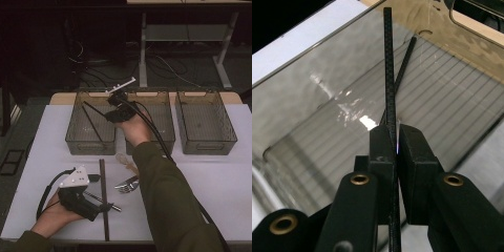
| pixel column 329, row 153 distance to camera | 23 centimeters |
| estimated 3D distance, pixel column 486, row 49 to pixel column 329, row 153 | 20 centimeters |
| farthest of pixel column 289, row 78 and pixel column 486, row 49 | pixel column 486, row 49 |
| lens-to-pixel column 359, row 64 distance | 26 centimeters |
